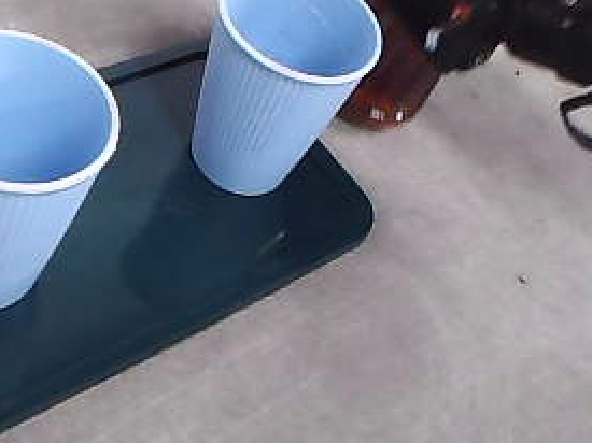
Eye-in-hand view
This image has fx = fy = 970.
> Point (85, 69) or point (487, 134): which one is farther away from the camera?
Of point (85, 69) and point (487, 134), the more distant from the viewpoint is point (487, 134).
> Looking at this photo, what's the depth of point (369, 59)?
Point (369, 59) sits 49.2 cm from the camera.
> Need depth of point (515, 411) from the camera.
The estimated depth of point (515, 411) from the camera is 53.6 cm.
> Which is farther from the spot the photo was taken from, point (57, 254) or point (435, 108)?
For point (57, 254) versus point (435, 108), the deeper object is point (435, 108).
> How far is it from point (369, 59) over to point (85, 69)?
In the real scene, point (369, 59) and point (85, 69) are separated by 15.1 cm, point to point.
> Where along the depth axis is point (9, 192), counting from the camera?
Relative to the camera, point (9, 192) sits at a depth of 36.4 cm.
